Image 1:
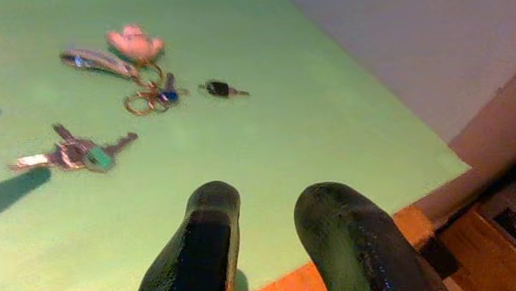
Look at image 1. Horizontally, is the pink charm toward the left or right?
Left.
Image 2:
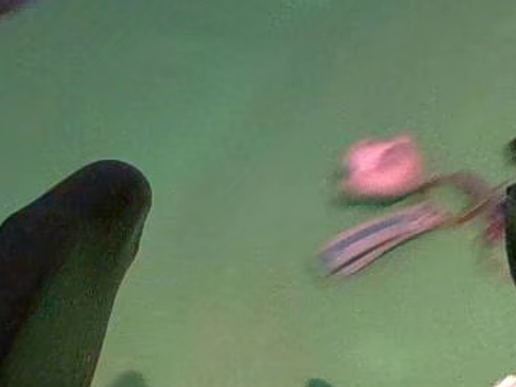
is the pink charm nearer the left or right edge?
Right.
